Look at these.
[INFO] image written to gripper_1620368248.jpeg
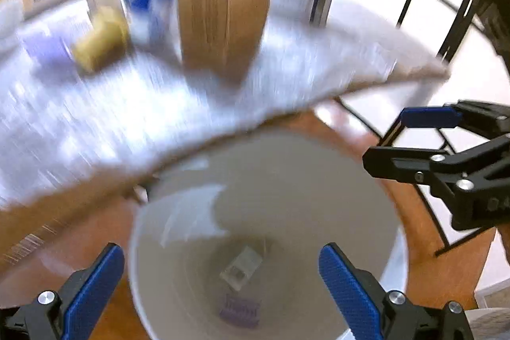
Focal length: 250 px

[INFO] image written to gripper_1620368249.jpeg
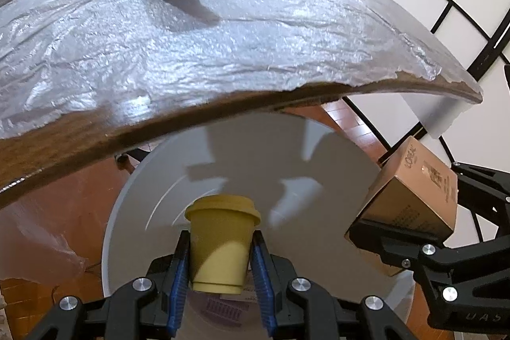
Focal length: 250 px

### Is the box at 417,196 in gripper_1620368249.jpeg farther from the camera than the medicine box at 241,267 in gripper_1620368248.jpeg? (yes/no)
no

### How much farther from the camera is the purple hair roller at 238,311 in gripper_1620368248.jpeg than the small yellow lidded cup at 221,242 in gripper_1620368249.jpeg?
26.5 centimetres

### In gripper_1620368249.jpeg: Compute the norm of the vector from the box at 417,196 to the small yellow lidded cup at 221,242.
9.4 centimetres

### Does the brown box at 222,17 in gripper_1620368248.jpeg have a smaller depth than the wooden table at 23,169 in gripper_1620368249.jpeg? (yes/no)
no

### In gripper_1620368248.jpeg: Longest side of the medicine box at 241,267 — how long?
7.5 centimetres

